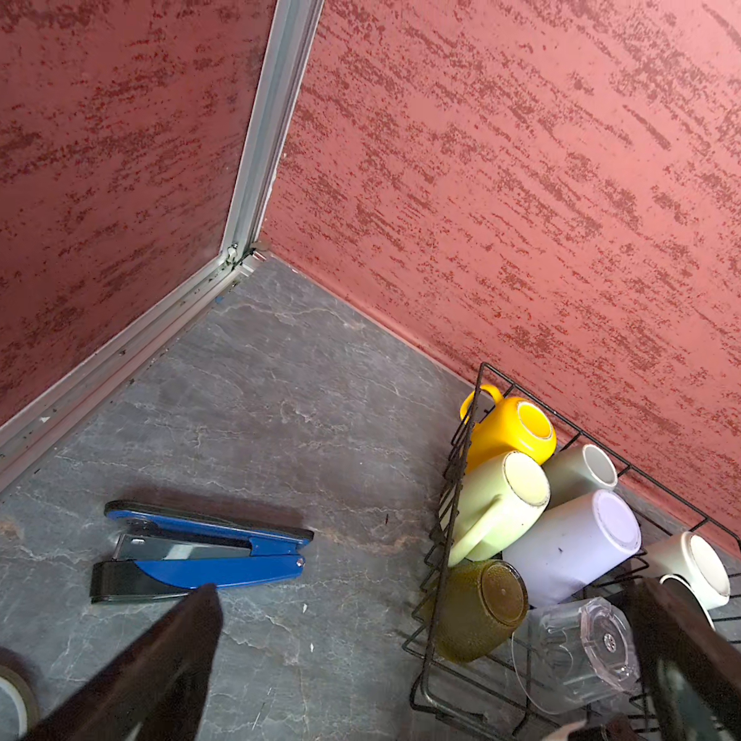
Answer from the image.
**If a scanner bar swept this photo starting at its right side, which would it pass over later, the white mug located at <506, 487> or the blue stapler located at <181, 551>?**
the blue stapler

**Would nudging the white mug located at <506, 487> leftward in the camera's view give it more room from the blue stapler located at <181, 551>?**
no

